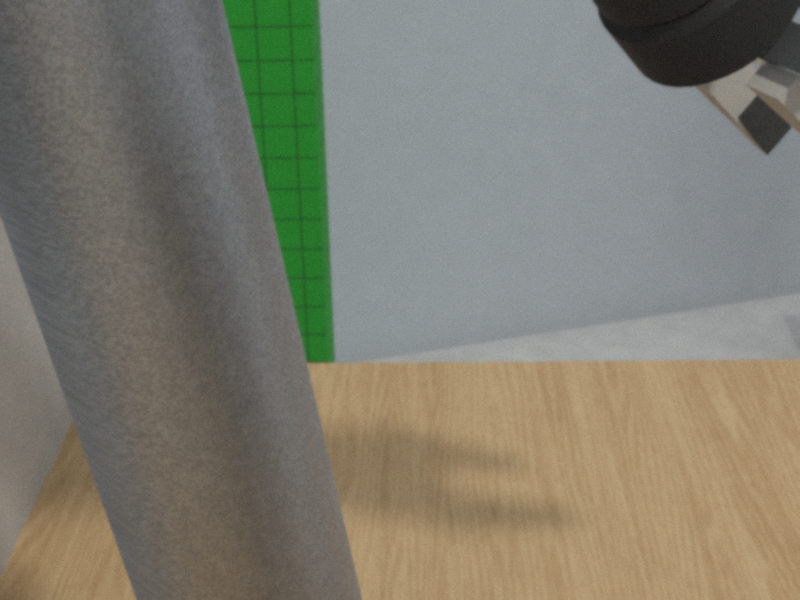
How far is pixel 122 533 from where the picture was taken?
451mm

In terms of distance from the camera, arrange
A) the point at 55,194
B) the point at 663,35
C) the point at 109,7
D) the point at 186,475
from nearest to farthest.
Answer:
the point at 109,7 → the point at 55,194 → the point at 186,475 → the point at 663,35

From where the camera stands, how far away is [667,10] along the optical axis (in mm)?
498

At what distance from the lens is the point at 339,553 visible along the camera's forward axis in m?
0.478

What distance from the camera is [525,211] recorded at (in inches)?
118.82

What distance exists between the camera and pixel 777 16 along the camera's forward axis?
20.01 inches

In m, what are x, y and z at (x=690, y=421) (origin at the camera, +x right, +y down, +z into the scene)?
(0.243, 0.101, 1.102)

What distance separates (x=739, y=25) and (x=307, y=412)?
22.2 centimetres

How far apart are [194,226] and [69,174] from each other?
3.9 centimetres

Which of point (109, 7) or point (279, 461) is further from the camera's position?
point (279, 461)

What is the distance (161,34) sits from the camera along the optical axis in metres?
0.357

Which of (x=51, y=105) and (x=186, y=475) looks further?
(x=186, y=475)

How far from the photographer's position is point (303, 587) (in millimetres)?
459

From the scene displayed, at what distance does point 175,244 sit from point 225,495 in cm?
9.1

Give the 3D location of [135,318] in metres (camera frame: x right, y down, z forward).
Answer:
(-0.078, 0.005, 0.391)

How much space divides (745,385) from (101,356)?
85.4 cm

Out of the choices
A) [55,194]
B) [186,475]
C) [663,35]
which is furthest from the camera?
[663,35]

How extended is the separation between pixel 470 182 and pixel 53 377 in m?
1.960

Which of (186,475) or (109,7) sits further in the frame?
(186,475)

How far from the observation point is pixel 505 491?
3.326 ft

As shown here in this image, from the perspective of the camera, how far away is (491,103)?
9.455 feet

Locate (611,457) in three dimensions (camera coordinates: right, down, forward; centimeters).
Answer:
(16.9, 12.6, 105.5)

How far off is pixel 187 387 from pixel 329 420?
714 millimetres
